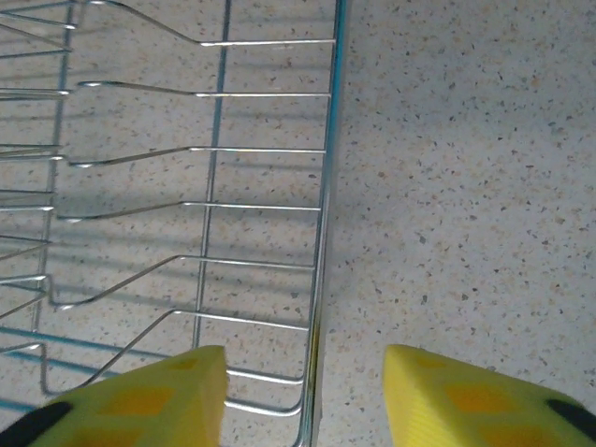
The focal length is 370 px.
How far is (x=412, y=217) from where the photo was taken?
0.657ft

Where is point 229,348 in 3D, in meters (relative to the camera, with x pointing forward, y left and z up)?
(0.220, 0.041, -0.075)

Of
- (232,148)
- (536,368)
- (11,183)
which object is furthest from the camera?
(11,183)

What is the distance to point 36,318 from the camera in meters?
0.256

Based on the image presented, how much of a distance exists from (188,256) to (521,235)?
0.189 metres

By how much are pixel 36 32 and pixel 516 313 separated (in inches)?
14.71

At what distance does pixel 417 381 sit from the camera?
0.070 m

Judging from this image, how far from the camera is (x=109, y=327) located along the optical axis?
24.1 cm

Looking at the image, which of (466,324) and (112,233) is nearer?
(466,324)

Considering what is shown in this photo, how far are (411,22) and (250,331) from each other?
7.94 inches

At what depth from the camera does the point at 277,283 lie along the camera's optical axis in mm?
215

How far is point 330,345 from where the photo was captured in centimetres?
20.5

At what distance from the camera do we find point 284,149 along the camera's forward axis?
0.721ft

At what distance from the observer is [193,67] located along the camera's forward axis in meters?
0.240

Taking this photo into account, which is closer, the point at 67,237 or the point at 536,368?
the point at 536,368

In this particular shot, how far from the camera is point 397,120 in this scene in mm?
206

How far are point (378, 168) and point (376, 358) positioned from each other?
0.345 feet

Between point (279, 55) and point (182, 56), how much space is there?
0.067 meters

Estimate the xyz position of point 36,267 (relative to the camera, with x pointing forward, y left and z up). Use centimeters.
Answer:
(25.9, 18.7, -3.2)

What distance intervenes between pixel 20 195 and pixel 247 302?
0.634 feet

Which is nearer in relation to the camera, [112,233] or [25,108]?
[112,233]

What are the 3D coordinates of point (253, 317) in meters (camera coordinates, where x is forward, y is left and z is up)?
(0.218, 0.027, -0.056)

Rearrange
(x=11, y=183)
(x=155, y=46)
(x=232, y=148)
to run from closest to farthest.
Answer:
(x=232, y=148), (x=155, y=46), (x=11, y=183)
